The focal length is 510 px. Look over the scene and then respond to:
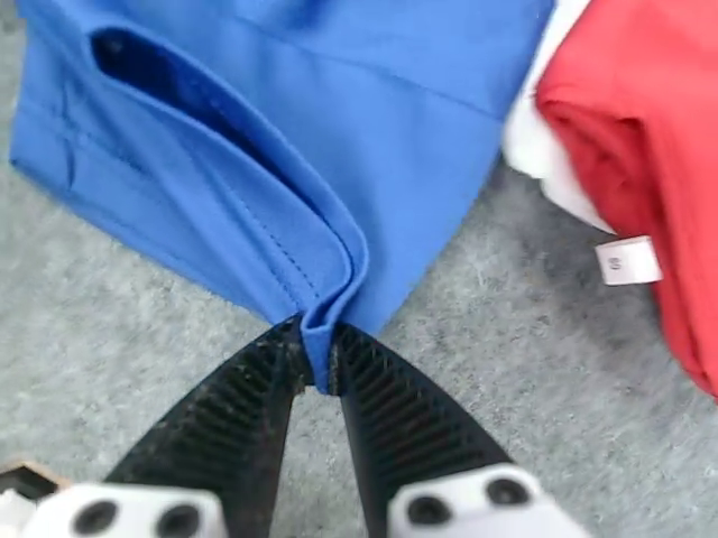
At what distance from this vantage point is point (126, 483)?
78mm

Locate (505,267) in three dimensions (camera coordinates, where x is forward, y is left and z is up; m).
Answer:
(0.181, -0.054, -0.002)

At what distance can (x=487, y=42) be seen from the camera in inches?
5.92

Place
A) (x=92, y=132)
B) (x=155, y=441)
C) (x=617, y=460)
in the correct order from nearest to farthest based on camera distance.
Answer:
(x=155, y=441)
(x=92, y=132)
(x=617, y=460)

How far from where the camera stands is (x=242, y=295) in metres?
0.154

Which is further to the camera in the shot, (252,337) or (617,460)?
(617,460)

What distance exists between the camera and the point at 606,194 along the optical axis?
14.6 cm

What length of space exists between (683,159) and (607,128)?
0.020 metres

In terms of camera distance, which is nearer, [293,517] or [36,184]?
[36,184]

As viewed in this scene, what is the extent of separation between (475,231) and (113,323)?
4.77 inches

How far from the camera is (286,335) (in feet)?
0.406

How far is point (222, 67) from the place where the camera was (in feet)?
0.468

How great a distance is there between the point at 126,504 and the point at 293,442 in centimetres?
10.9

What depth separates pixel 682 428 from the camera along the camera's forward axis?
8.53 inches

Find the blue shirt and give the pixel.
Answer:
[279, 136]

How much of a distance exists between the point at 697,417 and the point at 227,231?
0.691 ft

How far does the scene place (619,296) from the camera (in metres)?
0.195

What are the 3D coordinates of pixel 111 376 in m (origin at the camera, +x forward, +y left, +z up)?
(0.161, 0.076, -0.036)

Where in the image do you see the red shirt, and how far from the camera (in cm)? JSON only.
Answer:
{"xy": [638, 136], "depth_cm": 11.8}
